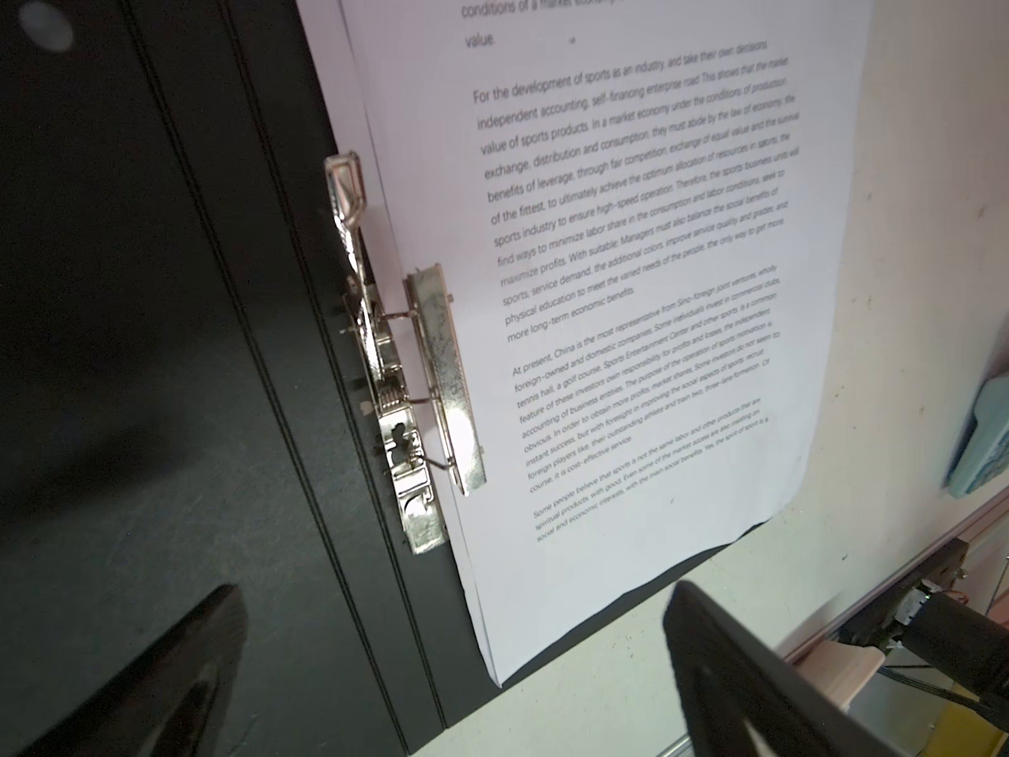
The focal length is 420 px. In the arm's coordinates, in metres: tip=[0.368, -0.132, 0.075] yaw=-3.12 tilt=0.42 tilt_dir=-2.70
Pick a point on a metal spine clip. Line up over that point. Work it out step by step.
Metal spine clip: at (408, 463)
Spot straight below the gripper: (374, 473)
Gap right in the picture ≈ 0.013 m
Gap up in the picture ≈ 0.002 m
Picture right, in the arm's axes = (cos(yaw), sin(yaw)) = (cos(-3.12), sin(-3.12)) = (-1.000, -0.022)
Picture up, in the arm's axes = (-sin(yaw), cos(yaw)) = (0.022, -1.000)
Move = gap right · picture right + gap up · picture up = 0.013 · (-1.000, -0.022) + 0.002 · (0.022, -1.000) = (-0.013, -0.002) m
Target = tip + move = (0.368, -0.132) + (-0.013, -0.002) = (0.355, -0.134) m
Distance to move = √((-0.013)² + (-0.002)²) = 0.013 m
Lined up before the move (within 0.02 m)? 0.013 < 0.02, so yes
